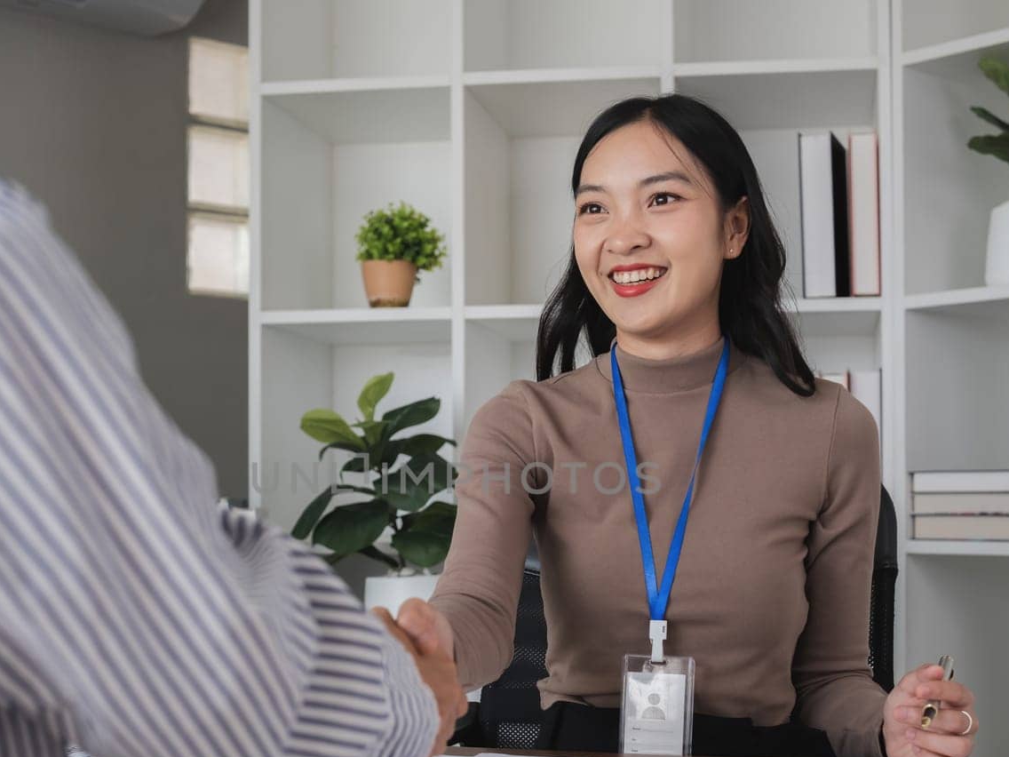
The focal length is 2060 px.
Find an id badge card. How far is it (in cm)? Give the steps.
Location: (656, 705)
Opposite edges: (654, 753), (666, 656)
Span in pixels = √((666 - 654)² + (753 - 656)²) = 98 px
Actual span ≈ 8.8 cm
Distance from the camera = focal length · actual span / span in pixels = 2060 · 8.8 / 98 = 185.0 cm
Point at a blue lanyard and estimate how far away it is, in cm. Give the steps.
Location: (637, 495)
Opposite edges: (654, 620), (725, 341)
Span in pixels = √((725 - 654)² + (620 - 341)²) = 288 px
Actual span ≈ 28.1 cm
Distance from the camera = focal length · actual span / span in pixels = 2060 · 28.1 / 288 = 201.0 cm
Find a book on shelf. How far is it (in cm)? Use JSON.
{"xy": [1000, 481], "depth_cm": 266.9}
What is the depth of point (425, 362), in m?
3.261
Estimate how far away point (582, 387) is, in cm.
218.1
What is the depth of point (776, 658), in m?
2.026
